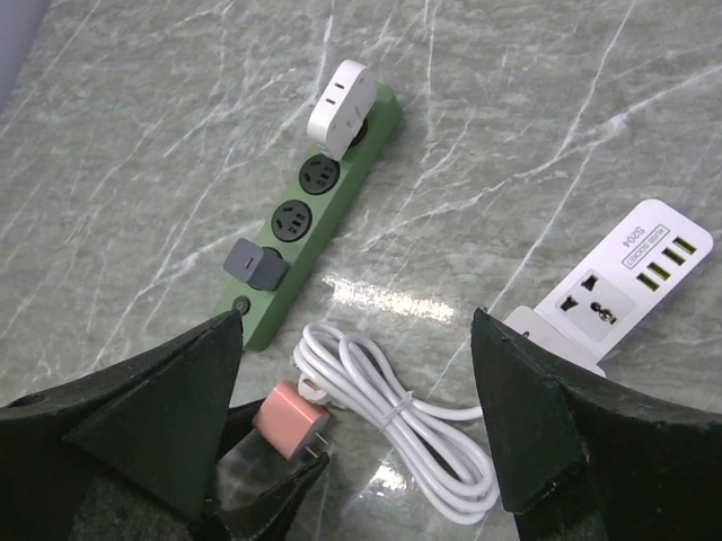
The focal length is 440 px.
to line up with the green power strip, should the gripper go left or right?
left

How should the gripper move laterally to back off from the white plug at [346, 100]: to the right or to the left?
right

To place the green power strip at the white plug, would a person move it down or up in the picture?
up

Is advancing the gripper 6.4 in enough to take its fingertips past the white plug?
No.

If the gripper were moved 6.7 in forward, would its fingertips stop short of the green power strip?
No.

